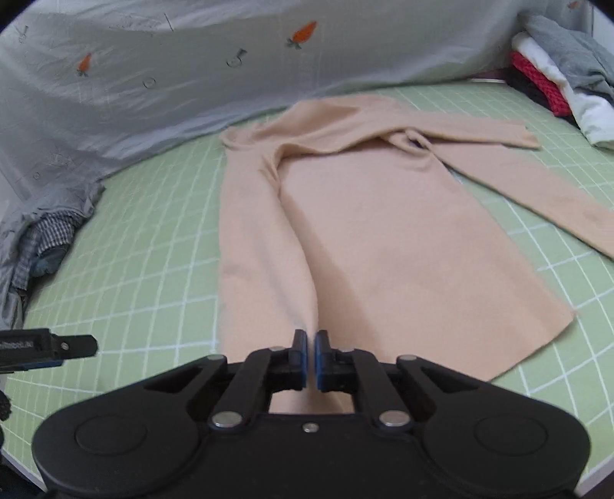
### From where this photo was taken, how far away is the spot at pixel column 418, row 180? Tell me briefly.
Maybe 29.6 centimetres.

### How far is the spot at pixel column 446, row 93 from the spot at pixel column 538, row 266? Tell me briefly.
Roughly 43.6 centimetres.

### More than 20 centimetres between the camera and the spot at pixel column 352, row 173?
Yep.

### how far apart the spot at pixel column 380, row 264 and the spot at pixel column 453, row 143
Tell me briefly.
Looks like 23.4 centimetres.

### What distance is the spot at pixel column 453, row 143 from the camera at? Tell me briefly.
32.9 centimetres, roughly.

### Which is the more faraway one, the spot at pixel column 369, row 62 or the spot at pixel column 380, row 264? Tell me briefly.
Probably the spot at pixel column 369, row 62.

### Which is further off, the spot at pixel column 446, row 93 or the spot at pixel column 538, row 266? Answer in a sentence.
The spot at pixel column 446, row 93 is further.

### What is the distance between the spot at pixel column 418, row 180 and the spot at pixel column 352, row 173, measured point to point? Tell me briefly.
Looks like 7.7 centimetres.

